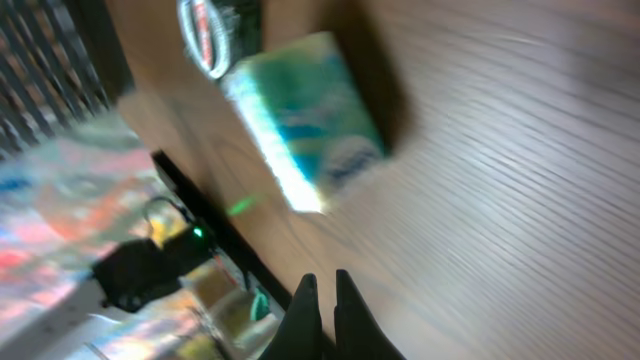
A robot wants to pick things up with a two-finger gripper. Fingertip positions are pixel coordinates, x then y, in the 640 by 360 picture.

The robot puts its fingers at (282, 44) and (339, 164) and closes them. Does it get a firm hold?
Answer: No

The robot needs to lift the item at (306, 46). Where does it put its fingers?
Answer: [[278, 34], [350, 195]]

